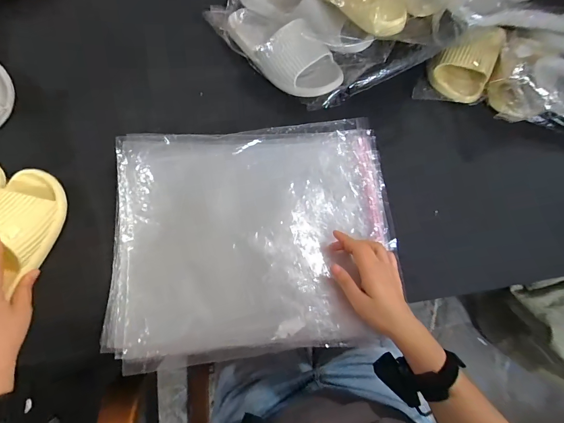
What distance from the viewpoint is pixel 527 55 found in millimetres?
494

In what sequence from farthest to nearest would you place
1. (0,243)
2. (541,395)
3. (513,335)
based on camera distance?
(541,395)
(513,335)
(0,243)

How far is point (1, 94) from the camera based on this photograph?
49.5 cm

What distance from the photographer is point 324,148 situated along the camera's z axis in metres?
0.484

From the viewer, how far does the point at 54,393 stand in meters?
0.714

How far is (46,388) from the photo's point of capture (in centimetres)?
70.7

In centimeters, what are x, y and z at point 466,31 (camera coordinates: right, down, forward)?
(27.5, -26.8, 45.4)

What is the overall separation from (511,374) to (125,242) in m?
1.375

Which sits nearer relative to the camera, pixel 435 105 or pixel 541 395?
pixel 435 105

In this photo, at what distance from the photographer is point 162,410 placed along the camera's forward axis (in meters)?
1.044

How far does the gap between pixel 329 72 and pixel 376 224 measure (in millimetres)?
270

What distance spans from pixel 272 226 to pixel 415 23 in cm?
38.1

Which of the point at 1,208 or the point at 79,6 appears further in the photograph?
the point at 79,6

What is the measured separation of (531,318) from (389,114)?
2.296ft

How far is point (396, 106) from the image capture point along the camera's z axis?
612 millimetres

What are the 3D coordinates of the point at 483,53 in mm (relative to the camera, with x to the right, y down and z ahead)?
(346, -271, 524)

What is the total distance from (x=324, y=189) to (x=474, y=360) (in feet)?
3.835

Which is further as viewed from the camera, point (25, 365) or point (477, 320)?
point (477, 320)

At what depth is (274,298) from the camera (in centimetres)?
42.2

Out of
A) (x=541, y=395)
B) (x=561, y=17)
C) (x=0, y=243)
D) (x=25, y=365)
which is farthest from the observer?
(x=541, y=395)

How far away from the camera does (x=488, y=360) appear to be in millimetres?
1151

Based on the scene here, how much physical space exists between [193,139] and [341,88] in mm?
261

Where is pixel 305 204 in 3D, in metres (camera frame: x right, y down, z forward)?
(0.035, -0.011, 0.464)
